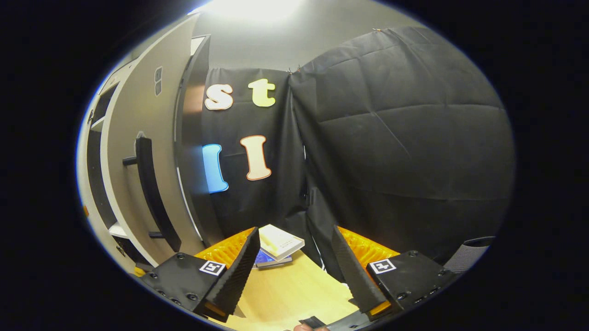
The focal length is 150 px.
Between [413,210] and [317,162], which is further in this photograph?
[317,162]

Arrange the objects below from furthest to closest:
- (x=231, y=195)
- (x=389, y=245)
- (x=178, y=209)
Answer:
(x=231, y=195)
(x=389, y=245)
(x=178, y=209)

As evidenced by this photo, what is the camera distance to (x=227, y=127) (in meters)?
0.735

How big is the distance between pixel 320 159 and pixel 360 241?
719 mm

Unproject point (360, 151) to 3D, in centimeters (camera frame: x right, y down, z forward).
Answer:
(28.4, -8.4, 58.5)

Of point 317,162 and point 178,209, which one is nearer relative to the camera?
point 178,209

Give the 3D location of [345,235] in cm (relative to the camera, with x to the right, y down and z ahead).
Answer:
(4.6, 6.9, 11.5)

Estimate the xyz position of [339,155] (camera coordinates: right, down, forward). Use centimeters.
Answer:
(21.7, -7.3, 68.3)

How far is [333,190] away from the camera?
0.760 metres

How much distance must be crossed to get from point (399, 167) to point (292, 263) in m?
0.654

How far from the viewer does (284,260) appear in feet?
1.727

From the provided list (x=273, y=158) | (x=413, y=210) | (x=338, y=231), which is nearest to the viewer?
(x=338, y=231)

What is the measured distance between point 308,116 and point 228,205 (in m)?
0.744

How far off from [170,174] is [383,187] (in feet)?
2.285

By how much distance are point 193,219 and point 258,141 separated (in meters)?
0.652

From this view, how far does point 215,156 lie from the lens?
26.37 inches

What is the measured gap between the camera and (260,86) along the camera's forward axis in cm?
84.5

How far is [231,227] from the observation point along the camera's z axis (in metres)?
0.740

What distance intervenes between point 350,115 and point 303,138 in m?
0.363

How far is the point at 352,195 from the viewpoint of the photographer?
0.665m

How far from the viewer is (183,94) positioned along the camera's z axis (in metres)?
0.230

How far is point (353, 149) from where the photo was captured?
61.1 cm

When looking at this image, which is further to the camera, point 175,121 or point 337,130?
point 337,130
